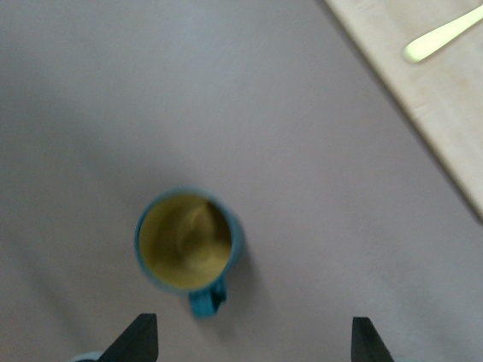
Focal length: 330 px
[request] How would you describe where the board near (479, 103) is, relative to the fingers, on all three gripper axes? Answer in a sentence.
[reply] Move the gripper 23.0 cm right, 16.0 cm up and 20.7 cm forward.
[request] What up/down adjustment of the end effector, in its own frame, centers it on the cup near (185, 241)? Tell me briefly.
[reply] Around 1.0 cm up, I think.
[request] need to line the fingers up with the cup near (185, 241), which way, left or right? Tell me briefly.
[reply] Should be left.
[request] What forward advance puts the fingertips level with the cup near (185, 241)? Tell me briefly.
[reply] Approximately 19.3 cm.
